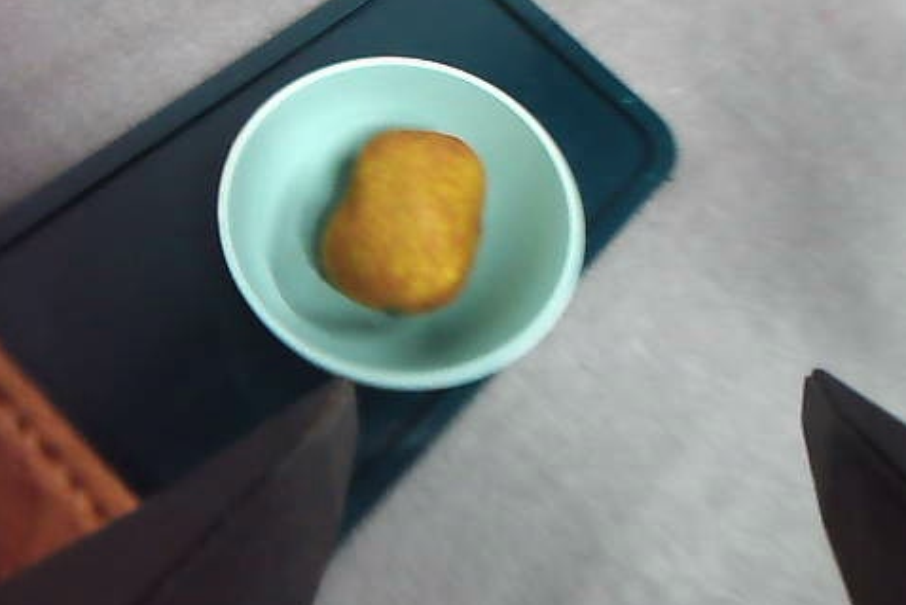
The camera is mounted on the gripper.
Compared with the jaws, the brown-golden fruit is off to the left.
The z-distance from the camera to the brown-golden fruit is 30 cm.
